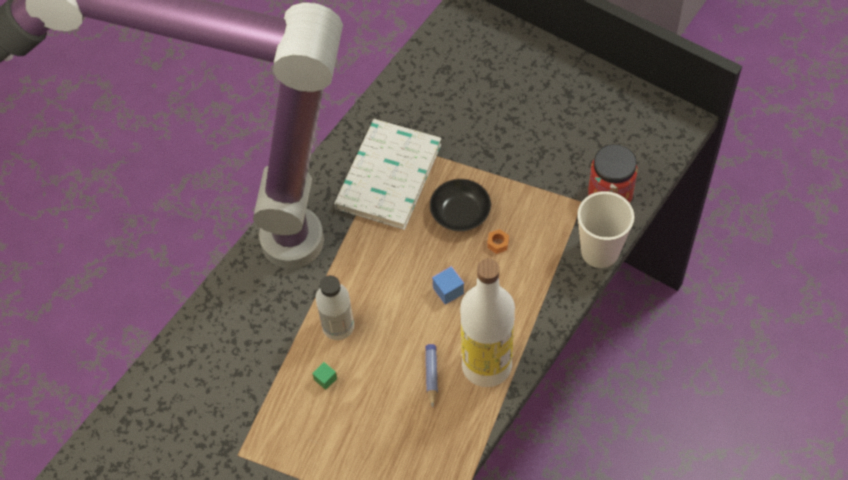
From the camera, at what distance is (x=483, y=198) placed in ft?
7.21

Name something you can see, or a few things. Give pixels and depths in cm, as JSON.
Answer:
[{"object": "cup", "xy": [605, 223], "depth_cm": 214.1}, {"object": "nut", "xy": [498, 235], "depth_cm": 216.7}]

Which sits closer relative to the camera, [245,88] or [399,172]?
[399,172]

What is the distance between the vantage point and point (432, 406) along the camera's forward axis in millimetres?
2023

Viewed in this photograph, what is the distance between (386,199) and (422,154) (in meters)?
0.10

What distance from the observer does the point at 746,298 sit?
9.164 ft

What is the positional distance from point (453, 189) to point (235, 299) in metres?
0.39

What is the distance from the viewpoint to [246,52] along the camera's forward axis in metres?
1.74

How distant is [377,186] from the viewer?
2.21 metres

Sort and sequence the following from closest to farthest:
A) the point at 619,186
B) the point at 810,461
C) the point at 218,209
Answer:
the point at 619,186
the point at 810,461
the point at 218,209

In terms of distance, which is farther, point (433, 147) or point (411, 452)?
point (433, 147)

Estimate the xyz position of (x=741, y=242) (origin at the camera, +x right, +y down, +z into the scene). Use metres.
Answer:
(0.669, 0.005, 2.860)

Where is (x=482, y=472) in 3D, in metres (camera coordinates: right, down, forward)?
(0.113, 0.449, 2.624)

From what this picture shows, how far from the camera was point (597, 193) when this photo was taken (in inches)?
82.00

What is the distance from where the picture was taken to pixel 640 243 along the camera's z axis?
274.8 cm

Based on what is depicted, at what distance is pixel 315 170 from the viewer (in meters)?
2.25

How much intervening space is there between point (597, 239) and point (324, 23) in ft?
1.90

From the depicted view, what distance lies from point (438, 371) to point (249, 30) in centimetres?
62.4
